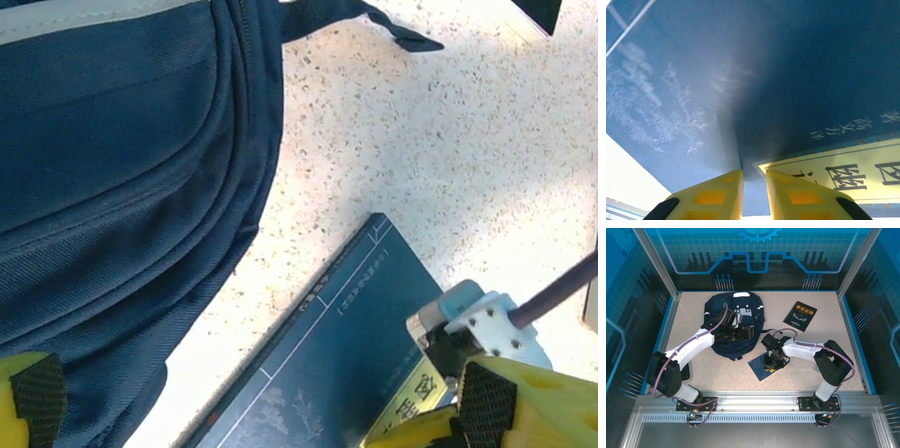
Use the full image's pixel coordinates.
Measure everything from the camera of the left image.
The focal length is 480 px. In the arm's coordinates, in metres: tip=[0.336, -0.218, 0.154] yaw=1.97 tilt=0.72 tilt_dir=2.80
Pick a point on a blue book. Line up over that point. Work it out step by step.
Blue book: pixel (313, 402)
Spot straight below the gripper: (136, 309)
Error right in the picture ~ 0.115 m
Error up in the picture ~ -0.069 m
Picture right, in the arm's axes = (cos(yaw), sin(yaw)) = (cos(1.97), sin(1.97)) = (-0.389, 0.921)
Picture up, in the arm's axes = (-sin(yaw), cos(yaw)) = (-0.921, -0.389)
Move = error right * picture right + error up * picture up = 0.115 * (-0.389, 0.921) + (-0.069) * (-0.921, -0.389) = (0.019, 0.133) m
Goal = tip + move = (0.336, -0.218) + (0.019, 0.133) = (0.355, -0.085) m
Length of the move = sqrt(0.019**2 + 0.133**2) = 0.134 m
Lined up already (within 0.02 m)? 0.134 >= 0.02, so no
